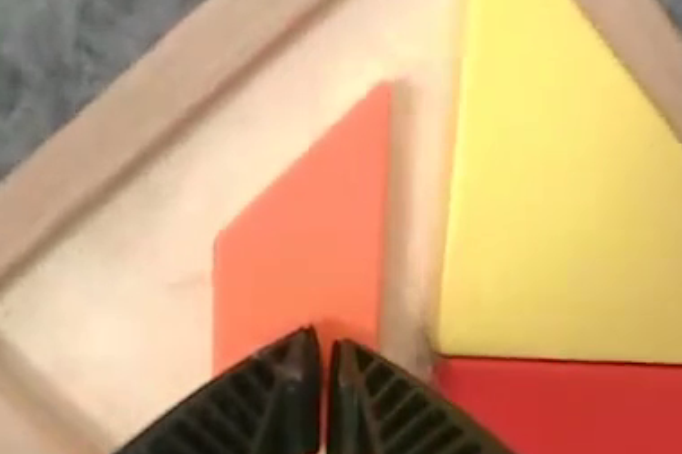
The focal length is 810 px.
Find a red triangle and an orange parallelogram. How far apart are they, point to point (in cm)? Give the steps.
Red triangle: pixel (636, 427), depth: about 13.5 cm
Orange parallelogram: pixel (313, 248), depth: about 12.6 cm
Difference in the image plane: about 6.1 cm
Depth difference = 13.5 - 12.6 = 0.9 cm
Distance = sqrt(difference in the image plane^2 + depth difference^2) = sqrt(6.1^2 + 0.9^2) = 6.2 cm
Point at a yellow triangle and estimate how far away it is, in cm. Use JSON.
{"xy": [600, 230], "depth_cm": 12.9}
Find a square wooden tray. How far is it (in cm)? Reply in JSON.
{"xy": [133, 104], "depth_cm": 12.0}
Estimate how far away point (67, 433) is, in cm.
13.2
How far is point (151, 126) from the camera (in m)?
0.12
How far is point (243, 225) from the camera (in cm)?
12.8
